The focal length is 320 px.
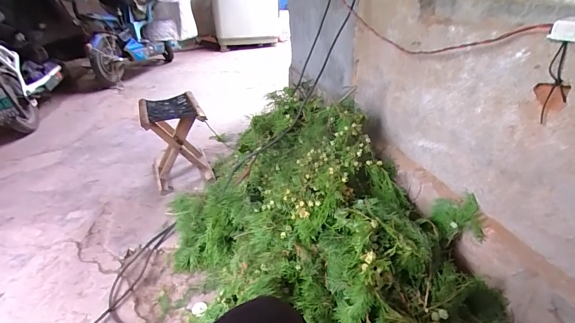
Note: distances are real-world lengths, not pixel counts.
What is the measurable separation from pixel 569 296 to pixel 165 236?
1.11m

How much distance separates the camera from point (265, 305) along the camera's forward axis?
385 mm

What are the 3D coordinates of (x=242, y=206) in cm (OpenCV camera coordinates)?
(-14.8, 14.8, 104.5)

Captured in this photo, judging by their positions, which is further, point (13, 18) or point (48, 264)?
point (13, 18)

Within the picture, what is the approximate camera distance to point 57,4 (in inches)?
79.12

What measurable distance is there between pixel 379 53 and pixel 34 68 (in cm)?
198.0

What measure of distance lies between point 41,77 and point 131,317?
1.72m

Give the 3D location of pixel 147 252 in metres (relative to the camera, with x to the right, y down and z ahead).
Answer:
(-0.471, 0.308, 1.082)

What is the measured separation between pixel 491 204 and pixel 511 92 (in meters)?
0.27

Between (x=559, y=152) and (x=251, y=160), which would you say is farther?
(x=251, y=160)

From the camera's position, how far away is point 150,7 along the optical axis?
2.52m

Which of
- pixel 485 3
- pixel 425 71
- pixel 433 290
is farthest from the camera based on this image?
pixel 425 71

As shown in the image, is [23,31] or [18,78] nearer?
[18,78]

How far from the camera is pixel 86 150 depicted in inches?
72.52

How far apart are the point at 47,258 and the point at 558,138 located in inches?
56.76

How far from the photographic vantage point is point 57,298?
0.94m

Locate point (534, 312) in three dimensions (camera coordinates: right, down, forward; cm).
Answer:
(52.0, 31.9, 67.5)

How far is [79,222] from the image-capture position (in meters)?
1.27

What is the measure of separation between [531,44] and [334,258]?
60.9cm

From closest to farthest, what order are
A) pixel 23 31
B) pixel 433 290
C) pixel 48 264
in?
pixel 433 290 < pixel 48 264 < pixel 23 31

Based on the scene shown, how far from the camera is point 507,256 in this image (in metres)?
0.72

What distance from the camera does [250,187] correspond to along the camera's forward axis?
1.07 m

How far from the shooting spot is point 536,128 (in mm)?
639
